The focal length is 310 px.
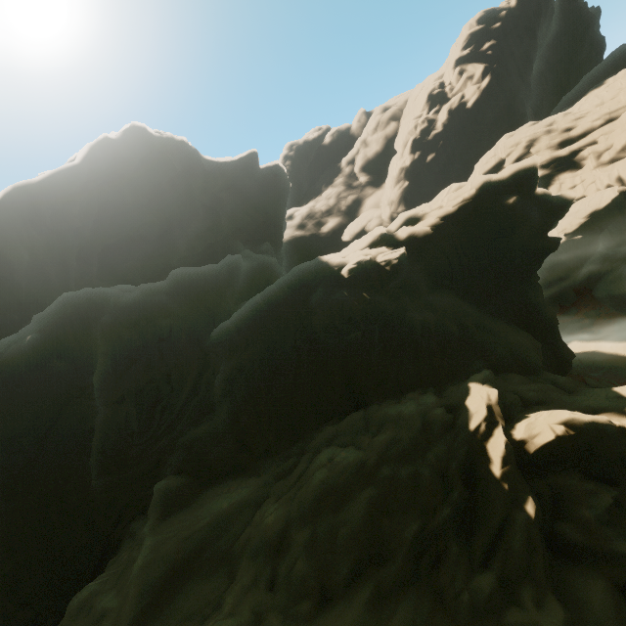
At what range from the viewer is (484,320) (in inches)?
773

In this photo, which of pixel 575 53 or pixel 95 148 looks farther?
pixel 575 53

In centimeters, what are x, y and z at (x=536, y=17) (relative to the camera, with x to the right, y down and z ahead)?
(4034, -5341, 5650)

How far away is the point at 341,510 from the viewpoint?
39.4 ft

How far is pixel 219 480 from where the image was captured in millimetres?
17500

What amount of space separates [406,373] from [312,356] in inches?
226

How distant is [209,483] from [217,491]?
4.54 feet

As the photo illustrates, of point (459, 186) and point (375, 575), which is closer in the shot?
point (375, 575)

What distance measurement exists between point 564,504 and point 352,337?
11.8m

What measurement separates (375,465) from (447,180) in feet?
213

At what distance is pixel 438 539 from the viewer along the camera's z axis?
34.3 ft

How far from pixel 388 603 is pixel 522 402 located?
9620 mm

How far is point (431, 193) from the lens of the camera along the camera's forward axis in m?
65.2

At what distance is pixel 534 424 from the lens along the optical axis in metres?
11.8

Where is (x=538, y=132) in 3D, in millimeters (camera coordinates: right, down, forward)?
(29465, -23585, 40906)

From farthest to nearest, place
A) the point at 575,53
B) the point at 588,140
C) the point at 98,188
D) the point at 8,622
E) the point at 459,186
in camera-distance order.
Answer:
the point at 575,53
the point at 588,140
the point at 98,188
the point at 459,186
the point at 8,622

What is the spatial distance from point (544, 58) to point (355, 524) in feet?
295

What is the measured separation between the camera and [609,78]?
43.3 meters

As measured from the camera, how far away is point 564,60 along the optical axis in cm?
5947

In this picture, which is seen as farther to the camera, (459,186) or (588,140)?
(588,140)

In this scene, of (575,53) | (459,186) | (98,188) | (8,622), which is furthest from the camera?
(575,53)

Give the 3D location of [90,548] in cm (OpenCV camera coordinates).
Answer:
(-1327, 1403, 1867)

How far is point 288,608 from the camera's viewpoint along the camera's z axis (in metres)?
10.2
